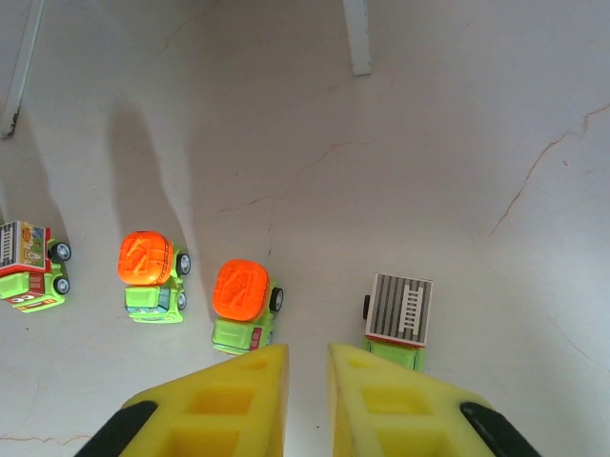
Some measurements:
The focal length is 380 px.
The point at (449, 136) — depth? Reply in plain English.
Roughly 219 mm.
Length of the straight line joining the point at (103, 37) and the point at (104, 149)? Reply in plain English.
My estimate is 107 mm.
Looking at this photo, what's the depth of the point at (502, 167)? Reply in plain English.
Its depth is about 208 mm.
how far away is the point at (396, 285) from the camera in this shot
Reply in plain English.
166 mm from the camera.
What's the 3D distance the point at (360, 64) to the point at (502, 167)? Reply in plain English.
Somewhere around 105 mm.
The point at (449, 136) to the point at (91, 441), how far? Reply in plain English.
approx 219 mm
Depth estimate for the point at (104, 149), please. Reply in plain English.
The depth is 271 mm.
